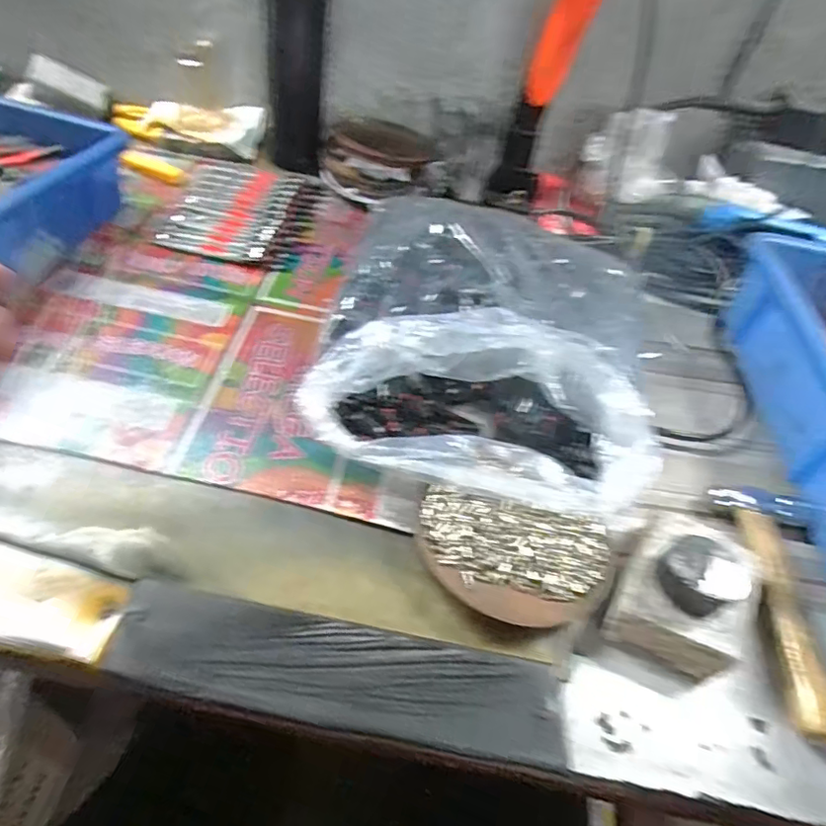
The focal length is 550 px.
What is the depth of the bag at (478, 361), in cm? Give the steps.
Edges: (310, 365), (660, 473)
Real size ~ 27.4 cm
Size in the image = sqrt((660 - 310)**2 + (473 - 365)**2) = 366 px
Depth = focal length * real size / size in the image = 550 * 27.4 / 366 = 41.2 cm
